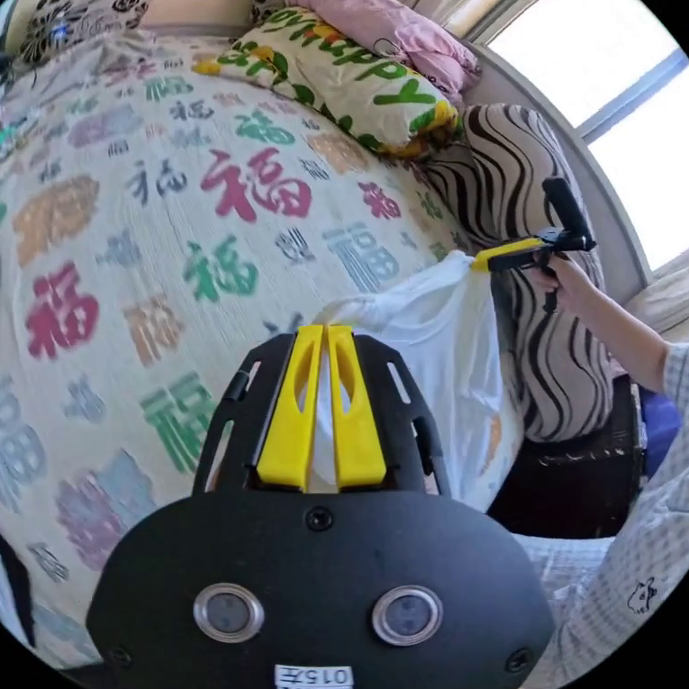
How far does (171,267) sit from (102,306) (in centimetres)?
11.2

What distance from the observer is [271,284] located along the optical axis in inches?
14.20

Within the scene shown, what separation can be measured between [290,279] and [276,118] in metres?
0.518

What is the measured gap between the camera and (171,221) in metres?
0.303

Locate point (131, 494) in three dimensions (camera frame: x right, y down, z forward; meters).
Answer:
(-0.237, 0.179, 0.195)

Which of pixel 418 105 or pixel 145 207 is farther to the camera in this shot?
pixel 418 105

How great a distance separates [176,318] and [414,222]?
61.6 centimetres

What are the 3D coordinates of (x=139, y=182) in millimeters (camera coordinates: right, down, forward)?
(-348, -270, 283)

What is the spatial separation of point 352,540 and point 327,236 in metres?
0.470

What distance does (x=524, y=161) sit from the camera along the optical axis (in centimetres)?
47.6

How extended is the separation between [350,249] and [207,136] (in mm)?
406

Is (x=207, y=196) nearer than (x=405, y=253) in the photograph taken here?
Yes

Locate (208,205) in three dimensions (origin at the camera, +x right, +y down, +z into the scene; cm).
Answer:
(-22.3, -22.6, 34.0)

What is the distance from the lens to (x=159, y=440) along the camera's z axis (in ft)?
0.769

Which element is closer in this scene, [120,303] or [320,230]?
[120,303]

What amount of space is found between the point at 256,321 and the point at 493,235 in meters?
0.821

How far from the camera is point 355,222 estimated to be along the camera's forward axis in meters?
0.499

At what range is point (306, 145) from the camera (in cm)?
51.0

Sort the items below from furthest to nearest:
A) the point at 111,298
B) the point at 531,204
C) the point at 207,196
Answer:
the point at 531,204 → the point at 207,196 → the point at 111,298

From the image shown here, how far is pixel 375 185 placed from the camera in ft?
1.940

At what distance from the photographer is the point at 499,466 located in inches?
21.71

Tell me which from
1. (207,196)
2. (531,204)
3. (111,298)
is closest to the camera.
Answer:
(111,298)

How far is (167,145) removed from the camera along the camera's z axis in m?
0.320
